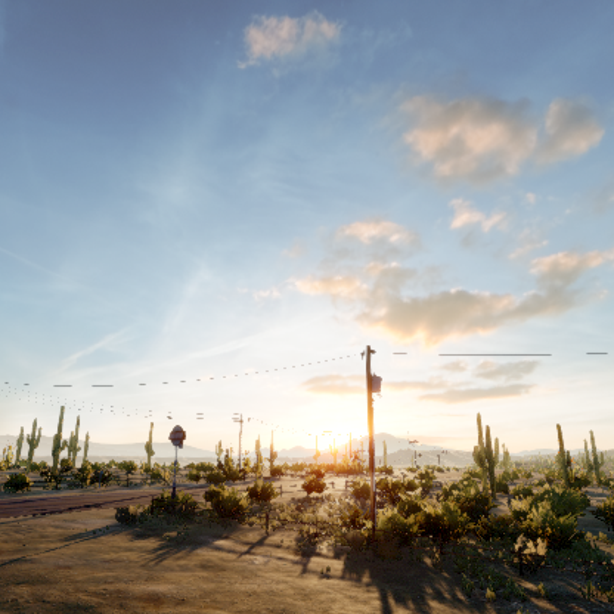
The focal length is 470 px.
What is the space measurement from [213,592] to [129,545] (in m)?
6.16

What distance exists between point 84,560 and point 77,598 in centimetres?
397

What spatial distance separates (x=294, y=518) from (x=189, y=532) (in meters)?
6.59

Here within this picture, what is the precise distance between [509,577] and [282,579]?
22.3 ft

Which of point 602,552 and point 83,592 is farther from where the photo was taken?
point 602,552

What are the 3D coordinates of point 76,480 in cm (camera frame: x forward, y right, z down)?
(4331, -2341, 1791)

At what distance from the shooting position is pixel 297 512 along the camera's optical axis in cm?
2798

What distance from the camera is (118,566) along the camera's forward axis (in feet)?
41.8

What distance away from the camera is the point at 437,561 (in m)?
15.5

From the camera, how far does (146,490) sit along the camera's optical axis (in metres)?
38.9

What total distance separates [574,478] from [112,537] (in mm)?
68238

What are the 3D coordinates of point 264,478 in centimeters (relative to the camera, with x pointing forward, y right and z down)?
(6489, -637, 2519)

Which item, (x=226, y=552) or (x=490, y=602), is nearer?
(x=490, y=602)

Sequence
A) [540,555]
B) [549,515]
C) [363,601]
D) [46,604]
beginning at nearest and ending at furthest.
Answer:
[46,604] → [363,601] → [540,555] → [549,515]

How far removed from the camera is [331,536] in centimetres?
1948

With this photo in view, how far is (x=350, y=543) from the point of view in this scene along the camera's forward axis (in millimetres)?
18544

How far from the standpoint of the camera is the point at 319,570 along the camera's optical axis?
47.4 feet

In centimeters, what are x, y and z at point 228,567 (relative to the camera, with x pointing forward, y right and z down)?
(1381, -252, 827)

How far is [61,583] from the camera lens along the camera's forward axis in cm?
1068

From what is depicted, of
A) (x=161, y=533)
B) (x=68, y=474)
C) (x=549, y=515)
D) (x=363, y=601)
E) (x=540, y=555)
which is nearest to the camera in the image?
(x=363, y=601)

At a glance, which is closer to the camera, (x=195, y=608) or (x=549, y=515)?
(x=195, y=608)

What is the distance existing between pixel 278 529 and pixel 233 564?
24.9ft

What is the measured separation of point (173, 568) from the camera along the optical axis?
43.0 ft
